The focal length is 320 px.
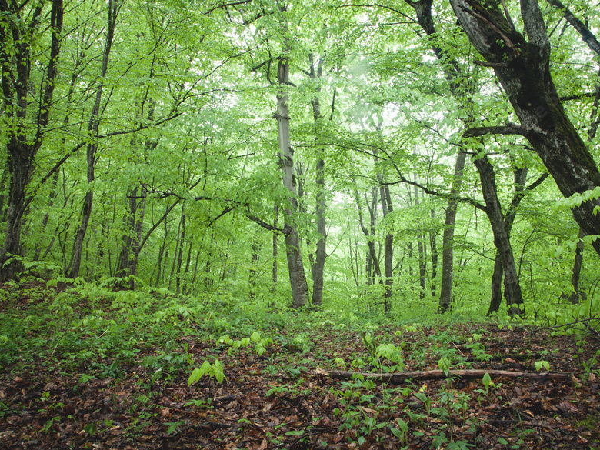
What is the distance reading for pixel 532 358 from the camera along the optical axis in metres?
3.77

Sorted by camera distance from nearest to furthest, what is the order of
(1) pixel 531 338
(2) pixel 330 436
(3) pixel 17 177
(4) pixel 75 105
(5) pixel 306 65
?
(2) pixel 330 436
(1) pixel 531 338
(3) pixel 17 177
(4) pixel 75 105
(5) pixel 306 65

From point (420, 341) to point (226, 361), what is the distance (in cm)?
303

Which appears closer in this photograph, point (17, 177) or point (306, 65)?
point (17, 177)

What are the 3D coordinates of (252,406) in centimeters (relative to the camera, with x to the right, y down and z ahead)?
(-47, 190, 342)

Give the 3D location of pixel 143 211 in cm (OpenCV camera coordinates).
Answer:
(-511, -43, 1125)

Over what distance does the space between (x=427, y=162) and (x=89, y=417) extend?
9132mm

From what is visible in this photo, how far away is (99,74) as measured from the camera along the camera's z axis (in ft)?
30.7

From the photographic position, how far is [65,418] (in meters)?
3.17

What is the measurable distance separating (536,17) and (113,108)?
11.5m

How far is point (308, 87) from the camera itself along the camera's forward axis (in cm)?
943

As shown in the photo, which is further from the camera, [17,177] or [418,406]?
[17,177]

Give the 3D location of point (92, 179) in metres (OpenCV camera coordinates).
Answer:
(-5.30, -1.18, 8.93)

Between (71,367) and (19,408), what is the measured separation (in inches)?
32.3

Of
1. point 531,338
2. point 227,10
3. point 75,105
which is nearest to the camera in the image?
point 531,338

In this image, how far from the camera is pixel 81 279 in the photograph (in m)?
6.48

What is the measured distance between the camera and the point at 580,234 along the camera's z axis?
7.45 meters

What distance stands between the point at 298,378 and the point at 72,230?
11.9 meters

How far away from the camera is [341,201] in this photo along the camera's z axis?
1915cm

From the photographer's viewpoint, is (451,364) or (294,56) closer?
(451,364)

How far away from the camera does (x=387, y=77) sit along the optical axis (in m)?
8.69

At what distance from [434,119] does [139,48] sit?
8134 millimetres

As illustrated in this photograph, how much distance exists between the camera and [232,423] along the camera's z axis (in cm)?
313
